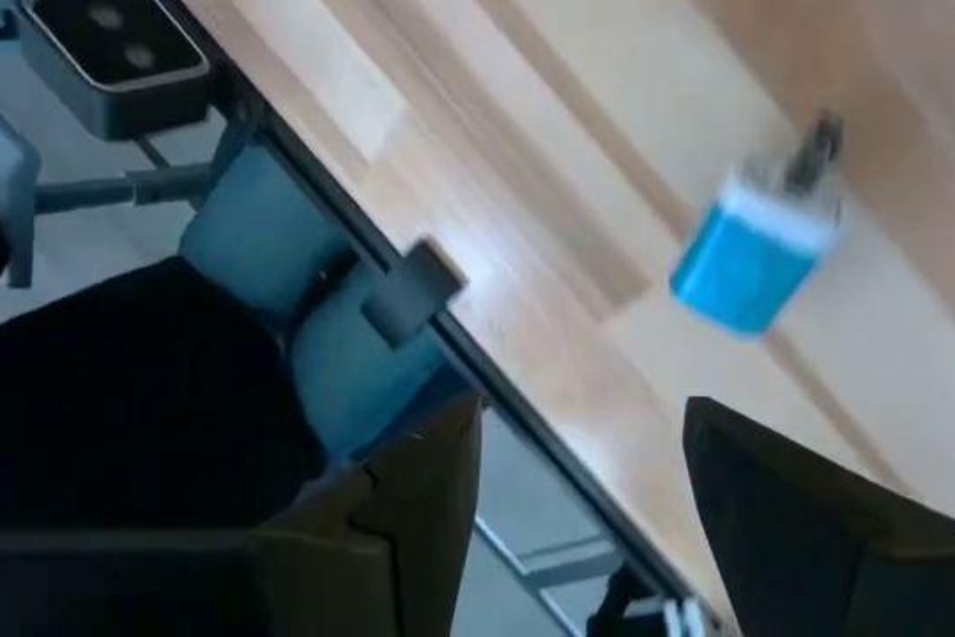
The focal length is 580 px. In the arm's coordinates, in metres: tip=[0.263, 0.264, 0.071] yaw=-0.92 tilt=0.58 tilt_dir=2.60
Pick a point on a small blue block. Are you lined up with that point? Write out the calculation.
Small blue block: at (754, 266)
Spot straight below the gripper: (672, 307)
Error right in the image ≈ 0.017 m
Error up in the image ≈ 0.015 m
Image right, in the arm's axes = (cos(yaw), sin(yaw)) = (cos(-0.92), sin(-0.92)) = (0.606, -0.796)
Image up, in the arm's axes = (-sin(yaw), cos(yaw)) = (0.796, 0.606)
Move = error right × image right + error up × image up = 0.017 × (0.606, -0.796) + 0.015 × (0.796, 0.606) = (0.022, -0.004) m
Target = tip + move = (0.263, 0.264) + (0.022, -0.004) = (0.285, 0.260) m
Length of the move = √(0.022² + (-0.004)²) = 0.022 m
Lined up (within 0.02 m)? 0.022 ≥ 0.02, so no
